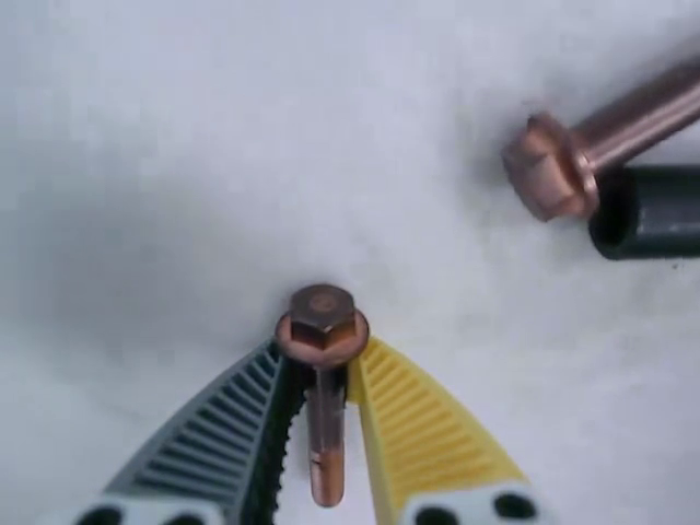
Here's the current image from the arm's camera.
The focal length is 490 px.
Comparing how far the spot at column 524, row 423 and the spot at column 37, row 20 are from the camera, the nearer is the spot at column 37, row 20.
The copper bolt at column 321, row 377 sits 11.3 cm from the camera.
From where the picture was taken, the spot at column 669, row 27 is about 9.3 cm away.
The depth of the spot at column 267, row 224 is 11.0 cm.
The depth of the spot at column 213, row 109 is 9.7 cm.
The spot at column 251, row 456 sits 8.7 cm from the camera.
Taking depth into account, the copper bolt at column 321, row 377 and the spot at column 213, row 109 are 6.2 cm apart.
